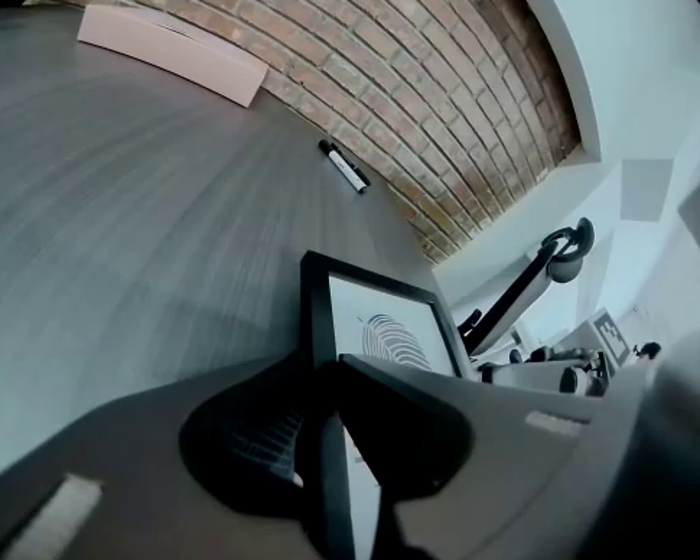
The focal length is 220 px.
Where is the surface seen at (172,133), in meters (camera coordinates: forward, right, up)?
(0.122, -0.148, 0.121)

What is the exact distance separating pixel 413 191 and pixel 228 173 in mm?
636

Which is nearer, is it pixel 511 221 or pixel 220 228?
pixel 220 228

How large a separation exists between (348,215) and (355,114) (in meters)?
0.39

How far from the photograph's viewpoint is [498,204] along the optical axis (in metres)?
0.75

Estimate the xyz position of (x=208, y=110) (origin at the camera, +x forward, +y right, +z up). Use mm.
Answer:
(178, -163, 199)

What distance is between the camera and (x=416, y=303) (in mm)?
173

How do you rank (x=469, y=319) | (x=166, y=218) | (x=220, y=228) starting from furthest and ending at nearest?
(x=469, y=319), (x=220, y=228), (x=166, y=218)

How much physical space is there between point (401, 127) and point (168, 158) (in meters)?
0.58

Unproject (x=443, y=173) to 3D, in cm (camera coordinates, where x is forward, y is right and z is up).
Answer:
(63.0, 30.7, 32.7)

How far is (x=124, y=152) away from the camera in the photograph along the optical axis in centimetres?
8.4

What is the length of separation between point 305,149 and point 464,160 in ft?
1.80

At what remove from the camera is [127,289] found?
0.215 feet

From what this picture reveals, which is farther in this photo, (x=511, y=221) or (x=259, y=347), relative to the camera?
(x=511, y=221)

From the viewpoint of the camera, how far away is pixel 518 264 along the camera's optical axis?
69.5cm

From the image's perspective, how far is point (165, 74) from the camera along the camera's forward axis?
0.15 meters

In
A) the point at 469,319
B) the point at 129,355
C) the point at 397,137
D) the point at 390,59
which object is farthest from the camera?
the point at 469,319

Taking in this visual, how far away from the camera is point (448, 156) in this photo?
586 millimetres

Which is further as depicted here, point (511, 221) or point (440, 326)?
point (511, 221)

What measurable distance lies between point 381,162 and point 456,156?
0.796ft

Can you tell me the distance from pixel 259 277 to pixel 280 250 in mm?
33

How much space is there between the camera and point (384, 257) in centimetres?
27.2

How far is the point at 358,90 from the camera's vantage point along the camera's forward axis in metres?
0.42
